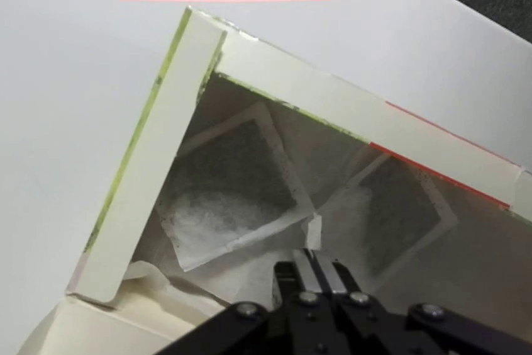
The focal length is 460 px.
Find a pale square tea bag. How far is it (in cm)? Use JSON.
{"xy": [234, 197], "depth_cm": 24.8}
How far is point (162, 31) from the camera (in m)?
0.30
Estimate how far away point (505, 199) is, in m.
0.20
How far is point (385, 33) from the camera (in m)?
0.31
